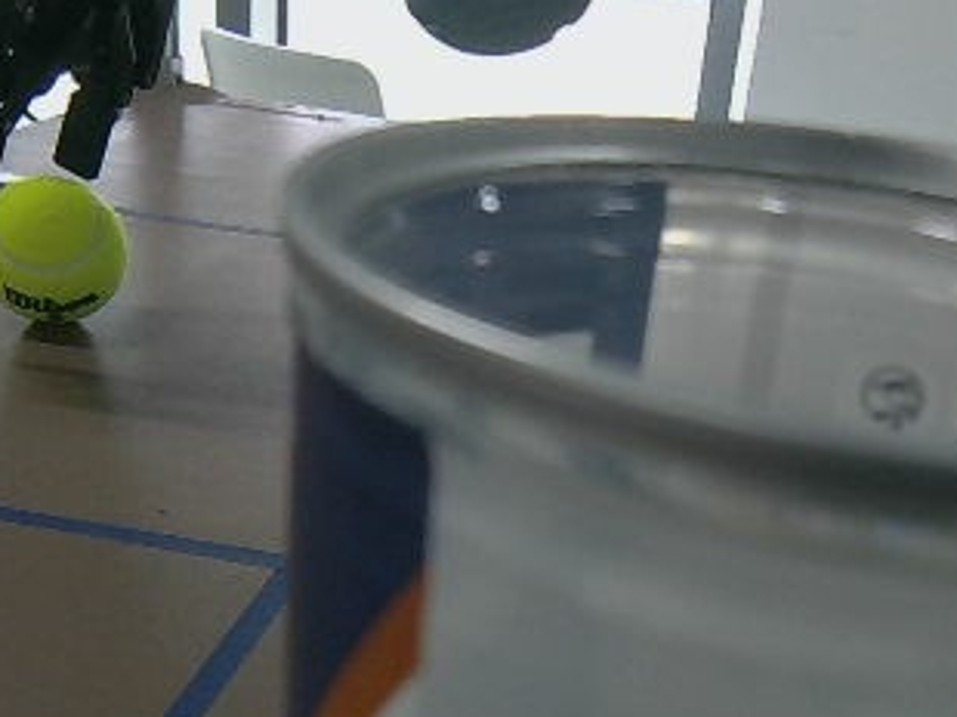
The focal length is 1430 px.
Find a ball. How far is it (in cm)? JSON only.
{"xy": [47, 242], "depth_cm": 64.7}
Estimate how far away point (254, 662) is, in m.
0.437
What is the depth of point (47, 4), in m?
0.569
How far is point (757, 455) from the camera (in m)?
0.108
